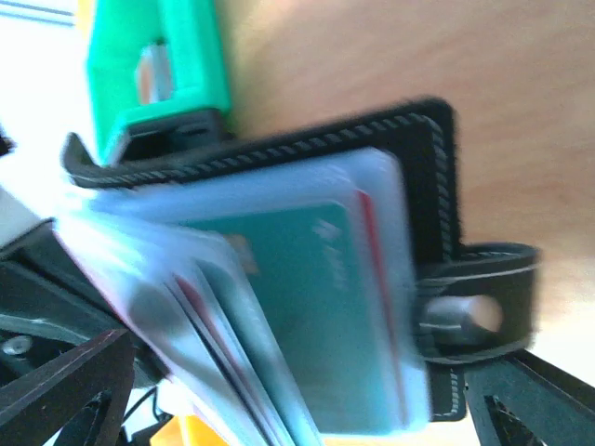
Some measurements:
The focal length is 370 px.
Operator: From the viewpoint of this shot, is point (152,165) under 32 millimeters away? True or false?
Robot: false
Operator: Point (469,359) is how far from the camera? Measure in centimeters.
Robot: 7.4 centimeters
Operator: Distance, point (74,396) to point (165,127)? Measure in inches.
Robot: 8.5 inches
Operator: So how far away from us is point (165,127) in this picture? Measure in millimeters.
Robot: 256 millimeters
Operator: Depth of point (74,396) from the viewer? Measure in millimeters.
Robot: 71 millimeters
